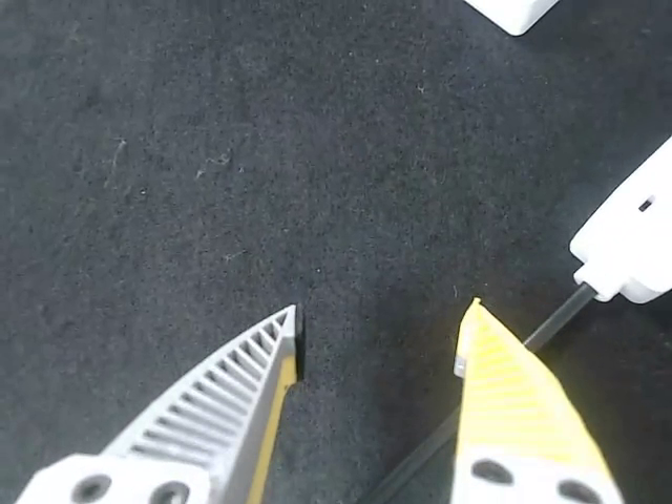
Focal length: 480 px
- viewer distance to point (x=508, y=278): 15.4 cm
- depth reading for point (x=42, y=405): 17.0 cm
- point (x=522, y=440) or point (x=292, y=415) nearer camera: point (x=522, y=440)
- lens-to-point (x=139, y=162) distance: 18.5 cm
